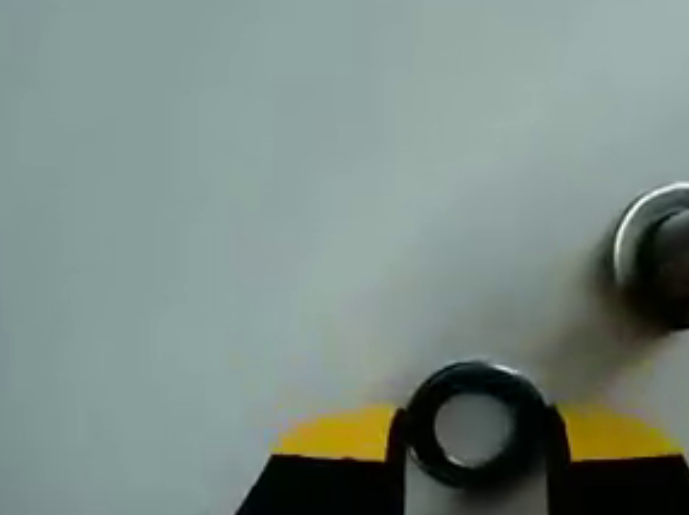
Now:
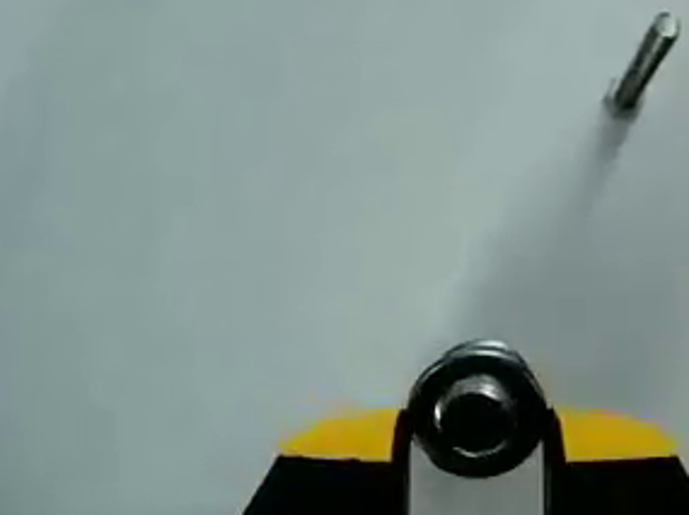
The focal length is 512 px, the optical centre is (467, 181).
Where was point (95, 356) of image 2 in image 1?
[102, 121]
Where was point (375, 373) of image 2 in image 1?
[527, 212]
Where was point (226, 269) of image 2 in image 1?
[342, 31]
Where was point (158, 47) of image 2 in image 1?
out of view
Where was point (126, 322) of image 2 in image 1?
[166, 80]
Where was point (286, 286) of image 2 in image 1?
[427, 67]
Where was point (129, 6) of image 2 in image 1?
out of view
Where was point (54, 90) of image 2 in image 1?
out of view
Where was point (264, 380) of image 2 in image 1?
[351, 190]
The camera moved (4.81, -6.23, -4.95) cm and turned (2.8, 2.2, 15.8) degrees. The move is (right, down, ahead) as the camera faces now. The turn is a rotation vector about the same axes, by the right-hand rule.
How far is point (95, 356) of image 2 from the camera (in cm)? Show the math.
In image 1: (102, 121)
Lens distortion: too large to triangulate
Depth by eye ≈ 18.7 cm
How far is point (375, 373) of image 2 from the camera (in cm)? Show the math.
In image 1: (527, 212)
Lens distortion: too large to triangulate
Depth by eye ≈ 18.3 cm
